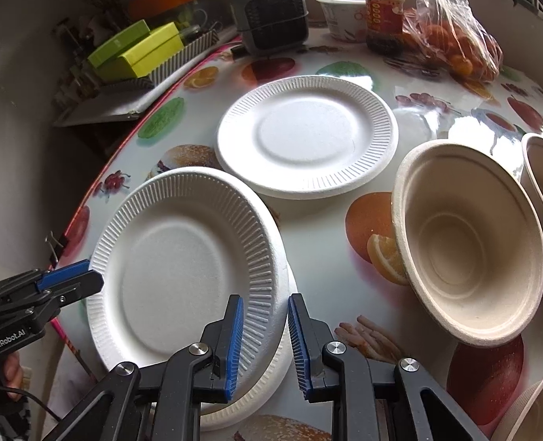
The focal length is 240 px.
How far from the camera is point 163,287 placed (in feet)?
0.51

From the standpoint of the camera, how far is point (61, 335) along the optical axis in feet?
0.62

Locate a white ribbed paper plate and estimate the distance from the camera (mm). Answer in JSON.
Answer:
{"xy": [183, 267], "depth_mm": 156}

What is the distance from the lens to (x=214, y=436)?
0.389 feet

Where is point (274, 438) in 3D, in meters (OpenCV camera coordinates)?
(0.004, 0.142, 0.113)

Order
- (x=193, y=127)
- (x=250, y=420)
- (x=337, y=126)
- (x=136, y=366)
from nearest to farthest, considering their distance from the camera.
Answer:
(x=136, y=366) < (x=250, y=420) < (x=337, y=126) < (x=193, y=127)

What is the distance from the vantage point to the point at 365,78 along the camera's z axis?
0.869ft

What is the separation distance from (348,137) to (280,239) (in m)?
0.14

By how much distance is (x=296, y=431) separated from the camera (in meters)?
0.11

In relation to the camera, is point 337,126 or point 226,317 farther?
point 337,126

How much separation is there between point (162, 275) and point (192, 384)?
0.371 feet

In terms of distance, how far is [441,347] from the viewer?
0.12 metres

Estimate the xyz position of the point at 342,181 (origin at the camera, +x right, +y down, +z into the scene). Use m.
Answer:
(0.054, -0.030, 0.178)

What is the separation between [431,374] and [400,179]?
0.420ft

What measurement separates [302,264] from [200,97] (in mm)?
294

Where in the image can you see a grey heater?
[270,17]

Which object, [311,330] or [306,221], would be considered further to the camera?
[306,221]

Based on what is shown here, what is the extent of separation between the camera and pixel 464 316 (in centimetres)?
11.0

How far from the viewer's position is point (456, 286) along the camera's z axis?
130mm
